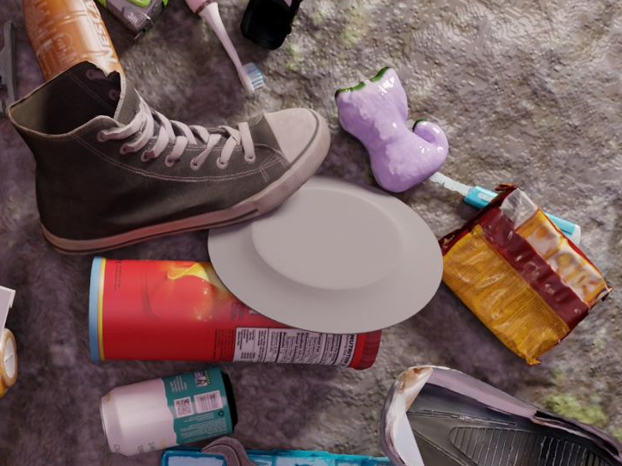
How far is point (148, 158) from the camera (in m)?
0.535
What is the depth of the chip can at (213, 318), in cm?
61.0
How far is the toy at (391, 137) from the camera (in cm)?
65.4
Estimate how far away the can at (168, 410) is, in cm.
61.7
